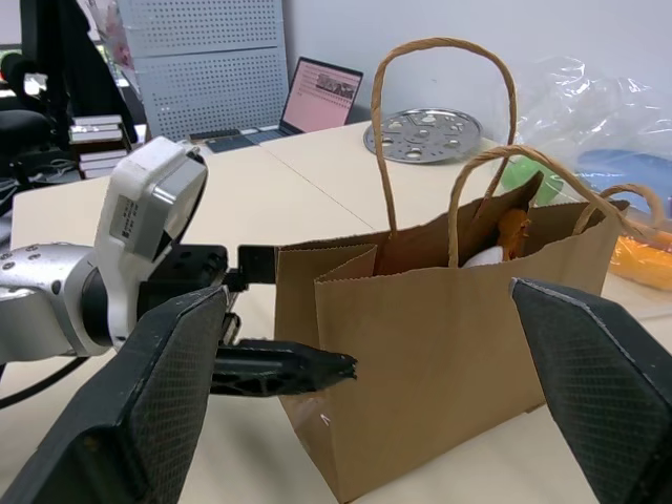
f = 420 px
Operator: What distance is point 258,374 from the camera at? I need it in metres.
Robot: Maybe 0.178 metres.
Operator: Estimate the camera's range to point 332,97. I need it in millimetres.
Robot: It's roughly 1070 millimetres from the lens.
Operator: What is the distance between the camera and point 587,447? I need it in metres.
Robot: Somewhere near 0.074 metres.
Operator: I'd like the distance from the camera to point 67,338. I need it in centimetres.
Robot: Somewhere near 21.3 centimetres.
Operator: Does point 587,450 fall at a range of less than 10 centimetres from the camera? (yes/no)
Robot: yes
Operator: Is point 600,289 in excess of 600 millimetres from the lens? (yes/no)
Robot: no
